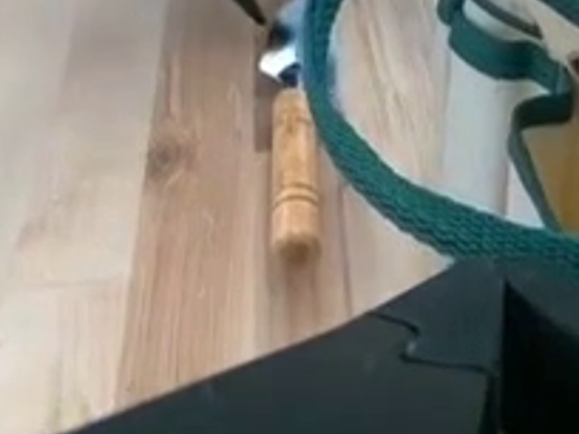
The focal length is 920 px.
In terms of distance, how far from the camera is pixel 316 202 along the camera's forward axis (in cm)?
33.3

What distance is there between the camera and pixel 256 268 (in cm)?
33.6

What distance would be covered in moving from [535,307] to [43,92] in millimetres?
369

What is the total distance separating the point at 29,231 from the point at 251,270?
8.9 centimetres

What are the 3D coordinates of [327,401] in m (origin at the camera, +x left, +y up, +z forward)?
(-0.002, -0.010, 0.054)

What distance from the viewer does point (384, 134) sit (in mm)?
376

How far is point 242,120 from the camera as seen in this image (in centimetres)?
39.3

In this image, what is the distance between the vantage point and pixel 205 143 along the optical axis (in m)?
0.39

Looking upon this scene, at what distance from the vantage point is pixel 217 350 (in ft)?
1.03

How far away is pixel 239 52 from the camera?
429 mm

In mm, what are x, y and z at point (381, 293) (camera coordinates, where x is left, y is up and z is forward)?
(-33, -26, 321)

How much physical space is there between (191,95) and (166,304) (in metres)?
0.12

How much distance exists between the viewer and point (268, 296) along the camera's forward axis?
32.5cm

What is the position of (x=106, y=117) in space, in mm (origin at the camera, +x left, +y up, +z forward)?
(76, 43, 405)

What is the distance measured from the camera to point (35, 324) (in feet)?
1.08
